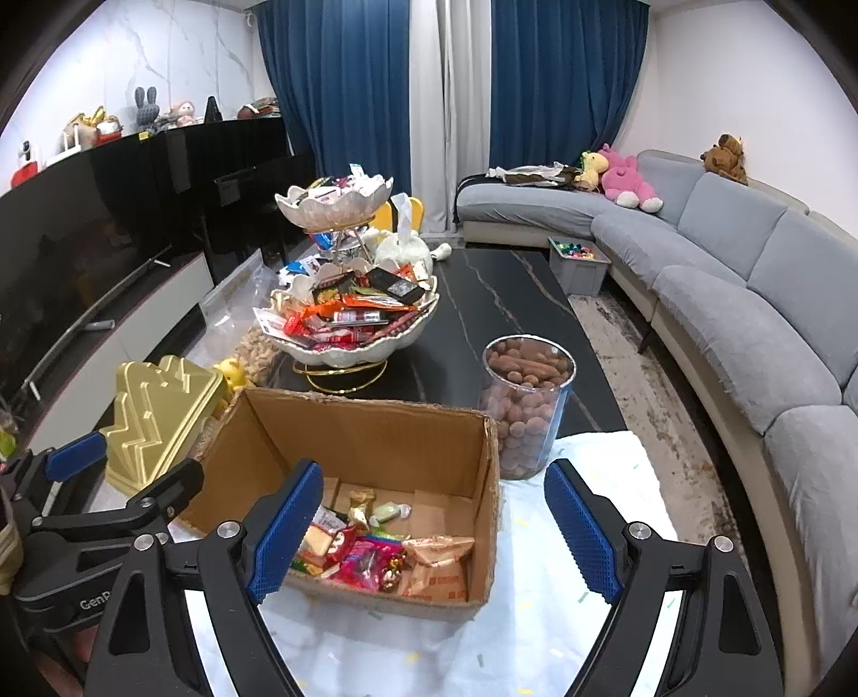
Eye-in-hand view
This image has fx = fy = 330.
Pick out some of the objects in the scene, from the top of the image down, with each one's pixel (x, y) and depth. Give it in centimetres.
1. pink plush toy: [622, 184], 164.8 cm
2. grey plastic bin: [576, 276], 148.8 cm
3. candy packet: [388, 303], 45.6 cm
4. clear plastic jar: [527, 380], 35.4 cm
5. brown cardboard box: [442, 462], 30.4 cm
6. candy packet: [361, 500], 34.3 cm
7. candy packet: [382, 514], 32.6 cm
8. candy packet: [326, 519], 30.3 cm
9. candy packet: [344, 540], 28.8 cm
10. candy packet: [315, 545], 28.0 cm
11. candy packet: [300, 565], 26.9 cm
12. candy packet: [364, 566], 26.6 cm
13. candy packet: [437, 575], 25.5 cm

